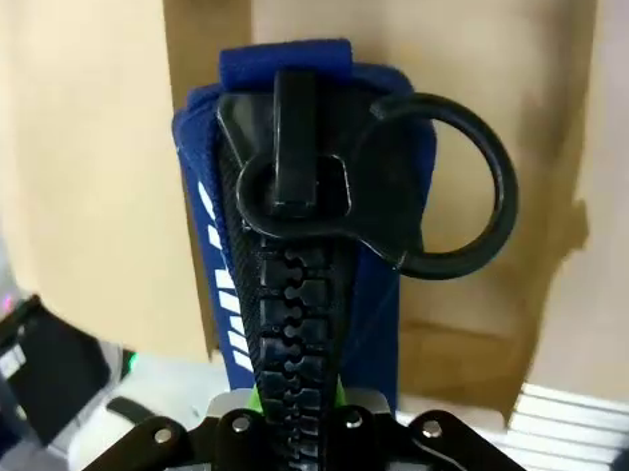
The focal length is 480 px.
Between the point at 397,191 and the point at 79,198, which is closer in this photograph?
the point at 397,191

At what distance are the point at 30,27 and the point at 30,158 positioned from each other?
8.9 cm

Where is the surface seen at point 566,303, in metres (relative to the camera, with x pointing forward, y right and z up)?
(0.287, 0.165, -0.043)

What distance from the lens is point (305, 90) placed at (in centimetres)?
9.3

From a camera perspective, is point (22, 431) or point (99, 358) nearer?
point (22, 431)

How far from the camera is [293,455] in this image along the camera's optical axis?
0.343ft

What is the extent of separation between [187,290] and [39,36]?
176 mm

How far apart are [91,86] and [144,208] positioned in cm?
7.4

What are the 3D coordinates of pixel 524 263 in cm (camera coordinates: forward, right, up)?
(28.4, 13.1, -1.7)

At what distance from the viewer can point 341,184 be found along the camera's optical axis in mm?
94

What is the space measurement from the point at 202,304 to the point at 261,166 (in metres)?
0.19

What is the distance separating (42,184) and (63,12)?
11.9 cm

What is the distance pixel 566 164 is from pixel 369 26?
0.13 meters

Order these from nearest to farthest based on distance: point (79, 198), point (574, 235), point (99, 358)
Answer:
1. point (574, 235)
2. point (79, 198)
3. point (99, 358)

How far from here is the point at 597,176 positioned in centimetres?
24.7

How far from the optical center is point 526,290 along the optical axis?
11.31 inches

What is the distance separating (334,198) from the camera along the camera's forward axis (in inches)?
3.70

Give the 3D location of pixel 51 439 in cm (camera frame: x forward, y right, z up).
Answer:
(167.7, -107.4, -84.9)

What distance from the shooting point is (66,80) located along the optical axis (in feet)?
0.78

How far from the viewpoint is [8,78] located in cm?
27.2

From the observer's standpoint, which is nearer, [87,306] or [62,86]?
[62,86]

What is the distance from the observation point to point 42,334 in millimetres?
1678

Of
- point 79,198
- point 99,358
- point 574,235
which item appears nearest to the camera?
point 574,235
